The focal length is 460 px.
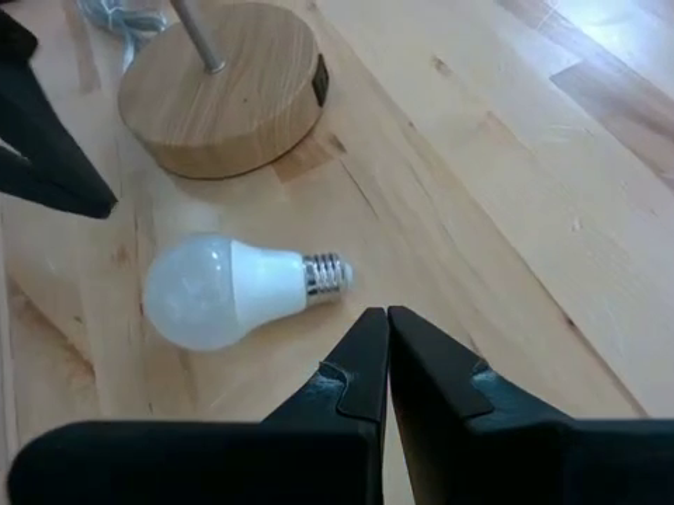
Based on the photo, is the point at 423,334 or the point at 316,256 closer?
the point at 423,334

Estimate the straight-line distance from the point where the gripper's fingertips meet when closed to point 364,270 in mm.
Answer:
144

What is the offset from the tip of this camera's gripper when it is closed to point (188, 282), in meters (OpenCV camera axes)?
(-0.084, -0.003, 0.106)

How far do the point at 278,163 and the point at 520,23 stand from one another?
0.201 meters

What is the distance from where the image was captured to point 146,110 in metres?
0.300

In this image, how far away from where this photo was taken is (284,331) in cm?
24.6

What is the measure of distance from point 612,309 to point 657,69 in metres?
0.170

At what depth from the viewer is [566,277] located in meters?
0.228

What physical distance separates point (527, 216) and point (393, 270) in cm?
8.0

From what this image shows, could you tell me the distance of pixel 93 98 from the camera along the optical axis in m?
0.371

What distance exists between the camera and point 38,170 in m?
0.147

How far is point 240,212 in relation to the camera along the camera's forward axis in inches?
11.36

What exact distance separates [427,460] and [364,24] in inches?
13.61

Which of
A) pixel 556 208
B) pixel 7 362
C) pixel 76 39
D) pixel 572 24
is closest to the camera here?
pixel 556 208

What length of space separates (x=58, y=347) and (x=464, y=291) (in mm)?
231

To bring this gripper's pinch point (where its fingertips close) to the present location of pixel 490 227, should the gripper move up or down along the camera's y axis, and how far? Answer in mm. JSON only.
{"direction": "up", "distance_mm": 31}

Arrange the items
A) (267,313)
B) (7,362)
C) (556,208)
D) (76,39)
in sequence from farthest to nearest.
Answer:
(76,39), (7,362), (556,208), (267,313)

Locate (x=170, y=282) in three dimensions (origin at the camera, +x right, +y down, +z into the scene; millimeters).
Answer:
(-78, 14, 219)

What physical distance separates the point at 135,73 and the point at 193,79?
49 mm

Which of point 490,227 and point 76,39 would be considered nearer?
point 490,227

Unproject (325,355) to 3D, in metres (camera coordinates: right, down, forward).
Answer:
(-0.006, 0.053, 0.235)

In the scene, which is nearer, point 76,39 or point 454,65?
point 454,65

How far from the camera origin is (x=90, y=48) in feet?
1.330

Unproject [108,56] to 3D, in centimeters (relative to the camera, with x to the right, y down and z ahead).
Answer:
(-19.4, -16.7, 39.4)

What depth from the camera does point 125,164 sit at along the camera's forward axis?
1.078 feet

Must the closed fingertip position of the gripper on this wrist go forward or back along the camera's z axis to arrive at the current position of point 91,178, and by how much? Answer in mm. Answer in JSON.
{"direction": "forward", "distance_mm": 44}

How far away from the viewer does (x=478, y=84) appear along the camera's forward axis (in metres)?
0.300
